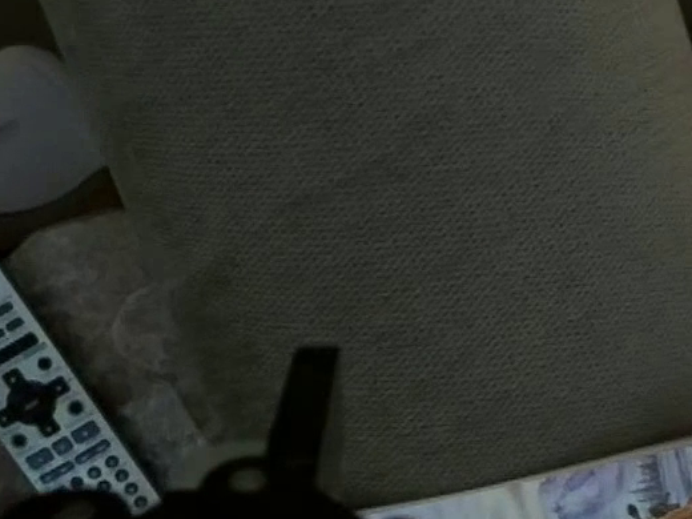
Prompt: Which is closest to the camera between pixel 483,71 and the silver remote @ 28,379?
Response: Between pixel 483,71 and the silver remote @ 28,379, the one that comes first in depth is pixel 483,71.

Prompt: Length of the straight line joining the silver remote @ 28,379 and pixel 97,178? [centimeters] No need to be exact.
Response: Measured point to point, the silver remote @ 28,379 and pixel 97,178 are 22 cm apart.

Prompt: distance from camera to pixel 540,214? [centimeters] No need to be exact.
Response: Measured from the camera, pixel 540,214 is 38 cm away.

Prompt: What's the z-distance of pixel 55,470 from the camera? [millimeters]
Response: The range from the camera to pixel 55,470 is 510 mm.

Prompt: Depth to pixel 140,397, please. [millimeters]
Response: Relative to the camera, pixel 140,397 sits at a depth of 523 mm.

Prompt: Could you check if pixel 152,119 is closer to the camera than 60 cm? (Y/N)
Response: Y.

